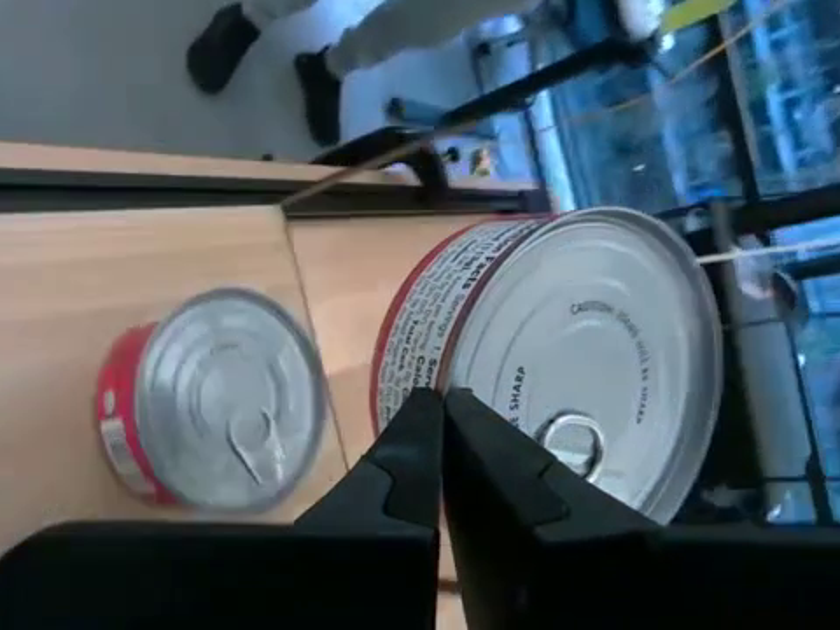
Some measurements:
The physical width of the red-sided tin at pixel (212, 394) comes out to 9cm.
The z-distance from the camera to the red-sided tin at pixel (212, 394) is 21cm.
